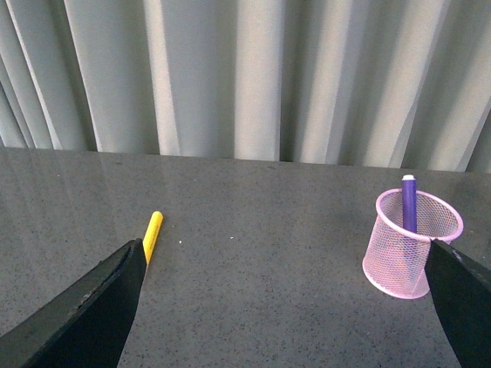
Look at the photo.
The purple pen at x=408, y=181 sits 341 mm from the gripper's fingertips.
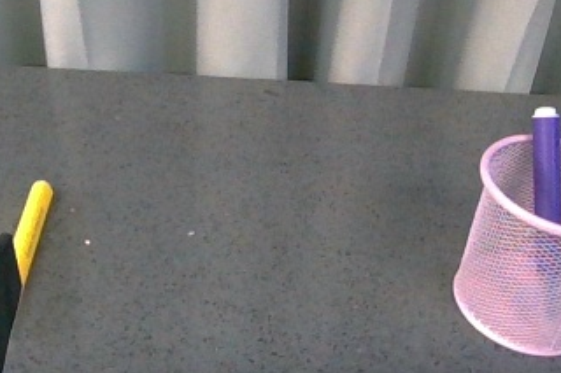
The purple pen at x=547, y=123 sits 342 mm from the gripper's fingertips.
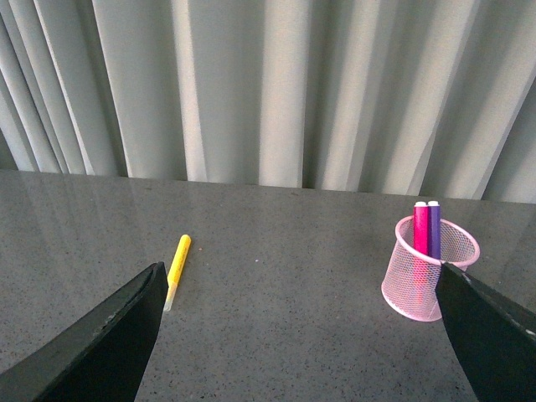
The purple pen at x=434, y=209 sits 328 mm from the gripper's fingertips.
